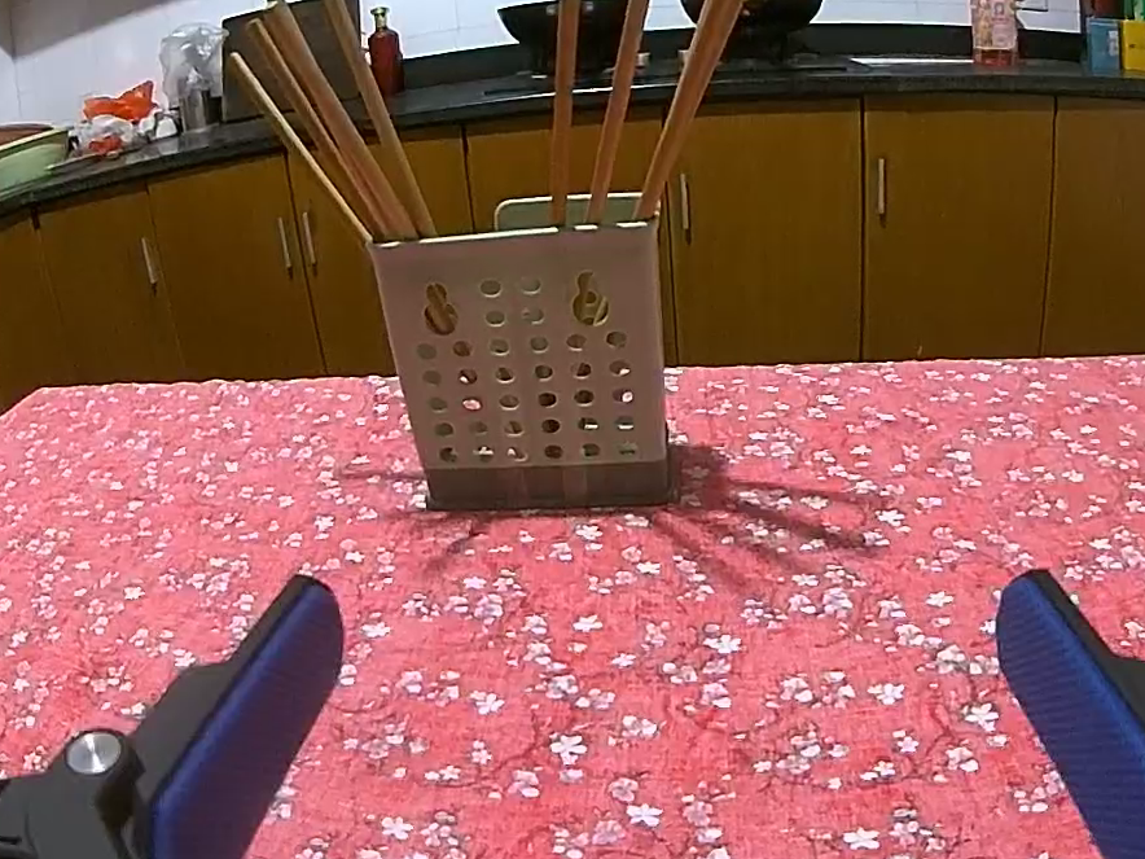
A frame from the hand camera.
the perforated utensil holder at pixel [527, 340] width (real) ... 0.126 m
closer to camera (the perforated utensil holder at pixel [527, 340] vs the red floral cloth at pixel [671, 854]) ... the red floral cloth
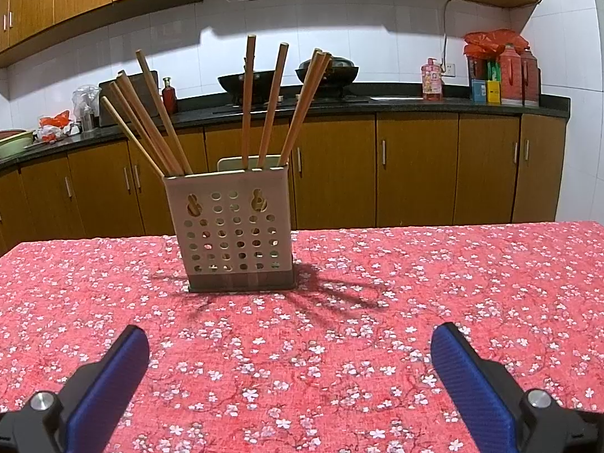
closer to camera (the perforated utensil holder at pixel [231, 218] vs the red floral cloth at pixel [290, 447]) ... the red floral cloth
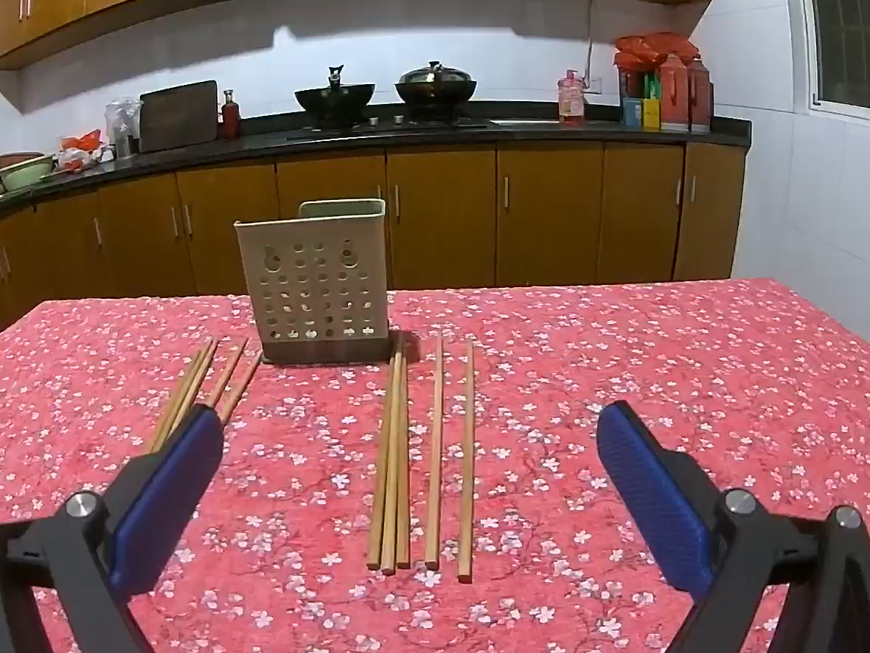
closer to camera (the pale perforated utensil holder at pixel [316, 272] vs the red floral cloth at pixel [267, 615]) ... the red floral cloth
